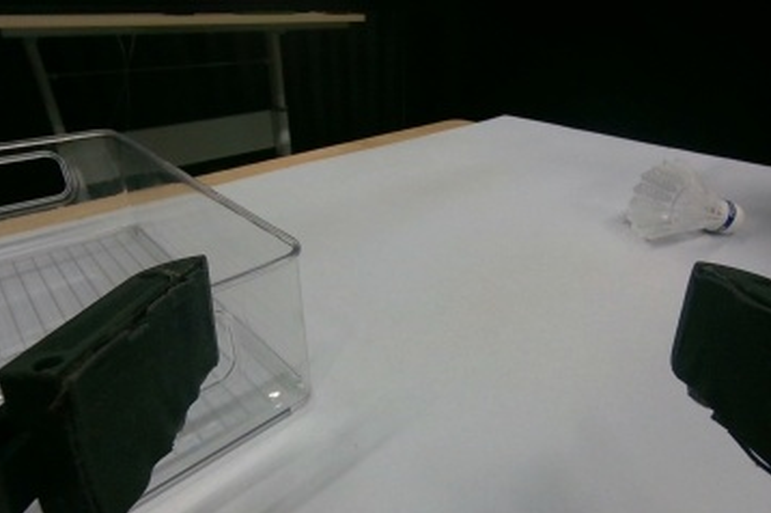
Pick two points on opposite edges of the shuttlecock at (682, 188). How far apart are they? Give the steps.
Physical span ≈ 5.3 cm
Edge pixels: (680, 162), (687, 230)
Span in pixels = √((687 - 680)² + (230 - 162)²) = 68 px
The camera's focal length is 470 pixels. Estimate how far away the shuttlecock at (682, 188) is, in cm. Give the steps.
Depth = focal length · physical span / span in pixels = 470 · 5.3 / 68 = 36.6 cm
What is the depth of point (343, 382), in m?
0.227
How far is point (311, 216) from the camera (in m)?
0.395
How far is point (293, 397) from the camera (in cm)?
20.8
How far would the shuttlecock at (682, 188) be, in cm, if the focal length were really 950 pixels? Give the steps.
Depth = focal length · physical span / span in pixels = 950 · 5.3 / 68 = 74.0 cm
